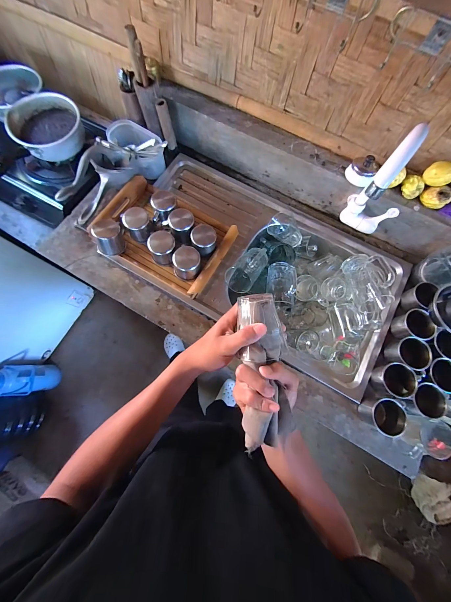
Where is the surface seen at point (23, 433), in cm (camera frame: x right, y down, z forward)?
(-103.7, 67.9, 122.4)

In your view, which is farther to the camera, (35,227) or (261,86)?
(35,227)

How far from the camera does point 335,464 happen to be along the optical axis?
1284 millimetres

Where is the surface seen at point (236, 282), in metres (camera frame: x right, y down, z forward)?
(0.029, -0.049, 0.644)

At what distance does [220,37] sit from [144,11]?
20.8 cm

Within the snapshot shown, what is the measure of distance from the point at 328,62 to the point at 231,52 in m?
0.236

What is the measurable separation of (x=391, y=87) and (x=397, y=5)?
25.2 centimetres

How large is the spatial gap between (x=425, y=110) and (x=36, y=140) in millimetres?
997

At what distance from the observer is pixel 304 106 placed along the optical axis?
583mm

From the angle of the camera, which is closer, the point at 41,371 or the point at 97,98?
the point at 97,98

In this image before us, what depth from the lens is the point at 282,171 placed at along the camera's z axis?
66.0 cm

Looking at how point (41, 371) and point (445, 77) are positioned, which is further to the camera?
point (41, 371)

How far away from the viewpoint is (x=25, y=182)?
74.7cm

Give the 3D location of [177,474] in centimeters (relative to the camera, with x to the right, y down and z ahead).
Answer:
(-6.0, 21.6, 29.8)

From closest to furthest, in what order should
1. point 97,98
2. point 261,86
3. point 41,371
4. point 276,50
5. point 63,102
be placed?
point 276,50, point 261,86, point 63,102, point 97,98, point 41,371

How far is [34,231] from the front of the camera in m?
0.787

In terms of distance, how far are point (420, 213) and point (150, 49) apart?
2.671ft

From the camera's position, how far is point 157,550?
0.204m

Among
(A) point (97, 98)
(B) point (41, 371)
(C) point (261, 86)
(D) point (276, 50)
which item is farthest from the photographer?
(B) point (41, 371)

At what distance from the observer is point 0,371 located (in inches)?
43.15

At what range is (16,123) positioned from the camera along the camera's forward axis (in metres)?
0.695

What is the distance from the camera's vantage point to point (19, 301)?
42.52 inches

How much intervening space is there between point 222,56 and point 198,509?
0.896 meters
